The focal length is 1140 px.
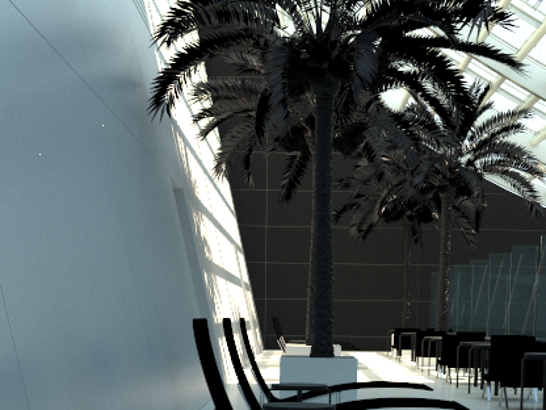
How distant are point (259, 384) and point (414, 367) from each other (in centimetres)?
1594

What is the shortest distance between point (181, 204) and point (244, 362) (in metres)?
7.80

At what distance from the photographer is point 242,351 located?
85.2ft

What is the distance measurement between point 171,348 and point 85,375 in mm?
5064

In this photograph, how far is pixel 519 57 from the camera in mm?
26782

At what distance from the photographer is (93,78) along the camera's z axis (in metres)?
11.3

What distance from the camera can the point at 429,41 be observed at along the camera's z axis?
605 inches

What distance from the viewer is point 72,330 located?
7.42 metres

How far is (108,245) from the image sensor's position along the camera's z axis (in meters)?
9.79

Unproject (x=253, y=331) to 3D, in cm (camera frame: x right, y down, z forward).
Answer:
(-59, 379, 3473)

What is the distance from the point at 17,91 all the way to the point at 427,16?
7547 mm

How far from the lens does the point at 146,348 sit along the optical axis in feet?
34.8

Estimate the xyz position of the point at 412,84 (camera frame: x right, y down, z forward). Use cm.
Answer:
(191, -159, 1626)

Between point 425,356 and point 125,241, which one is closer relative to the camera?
point 125,241

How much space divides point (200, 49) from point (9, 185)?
872cm

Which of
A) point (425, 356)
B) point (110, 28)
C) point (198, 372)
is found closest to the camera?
point (110, 28)

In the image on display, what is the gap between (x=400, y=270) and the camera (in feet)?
131

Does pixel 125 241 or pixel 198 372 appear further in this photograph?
pixel 198 372

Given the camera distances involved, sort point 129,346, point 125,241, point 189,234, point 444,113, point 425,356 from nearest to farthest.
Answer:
point 129,346
point 125,241
point 444,113
point 189,234
point 425,356

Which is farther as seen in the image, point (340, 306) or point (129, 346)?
point (340, 306)

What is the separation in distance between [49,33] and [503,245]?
32014 millimetres

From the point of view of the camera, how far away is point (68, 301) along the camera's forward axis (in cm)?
753

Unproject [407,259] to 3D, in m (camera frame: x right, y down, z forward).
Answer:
(4.25, 1.71, 36.62)
